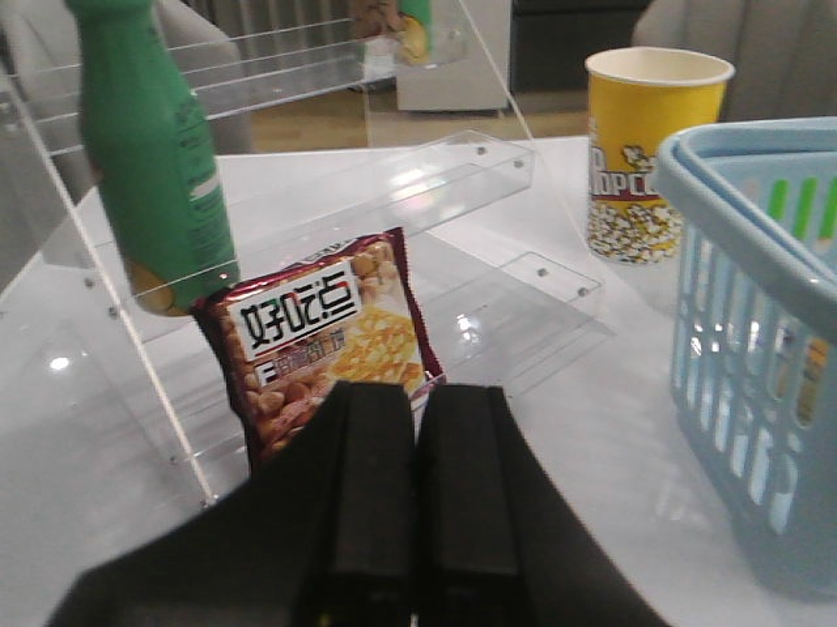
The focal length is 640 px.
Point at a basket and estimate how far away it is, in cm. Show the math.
Position in the image: (746, 401)
Endpoints: (745, 123), (745, 553)
Size in the image = 553 - 123 = 430 px
True size ≈ 24.6 cm
Distance from the camera = focal length · true size / size in the image = 640 · 24.6 / 430 = 36.6 cm
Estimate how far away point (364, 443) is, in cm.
9.4
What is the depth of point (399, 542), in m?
0.07
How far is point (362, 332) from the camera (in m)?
0.40
